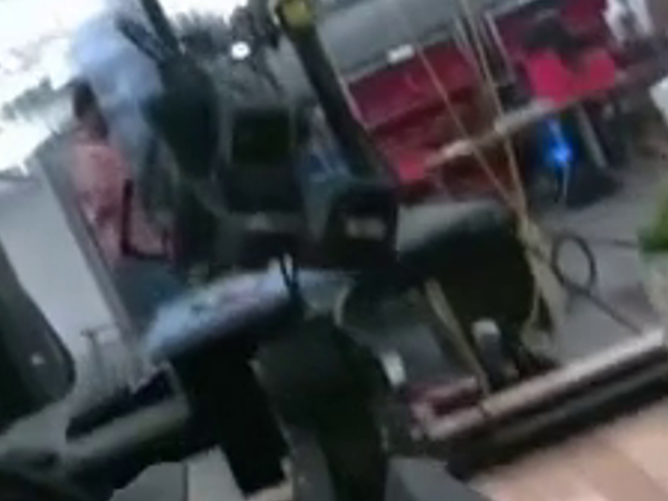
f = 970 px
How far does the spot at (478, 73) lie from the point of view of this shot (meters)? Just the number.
4.44
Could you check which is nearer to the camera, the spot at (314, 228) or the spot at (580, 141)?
spot at (314, 228)
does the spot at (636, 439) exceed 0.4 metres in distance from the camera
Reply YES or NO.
YES
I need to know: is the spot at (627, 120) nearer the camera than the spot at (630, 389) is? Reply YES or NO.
NO
